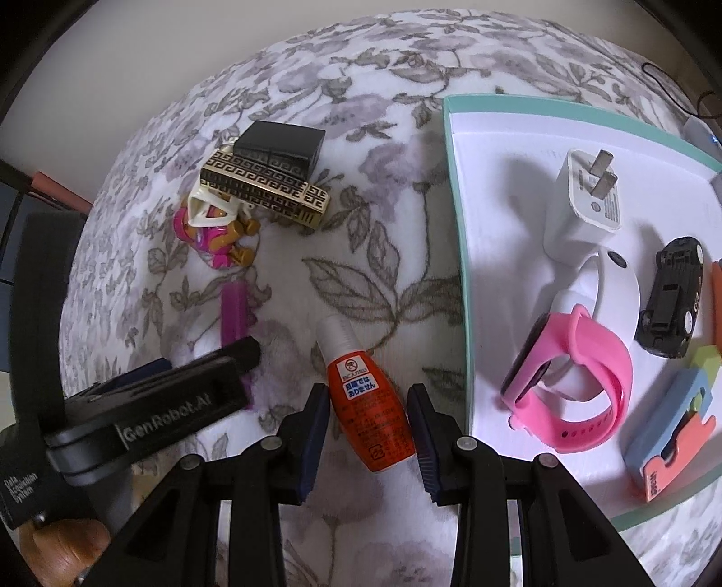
(1) Suppose a bug flipped the camera feed horizontally. Would the pink watch then show up to the left or right of the small orange bottle at (369, 410)?
Solution: Left.
(2) If the small orange bottle at (369, 410) stays put and the white charger plug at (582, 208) is nudged sideways toward it, is the white charger plug nudged left or right?
Solution: Left.
(3) Does the white charger plug come before or after the image centre in a right-to-left scan?
Solution: Before.
(4) Of two statements, 'the pink watch is left of the centre' and 'the pink watch is right of the centre', which is true, the second or the first?
Solution: The second.
(5) Viewing this photo on a small screen that starts at the top and scrolls down, which of the white charger plug or the small orange bottle at (369, 410) comes into view first?
Solution: The white charger plug.
(6) Does the small orange bottle at (369, 410) miss out on being the less distant of it and the pink watch from the lens?
Solution: Yes.
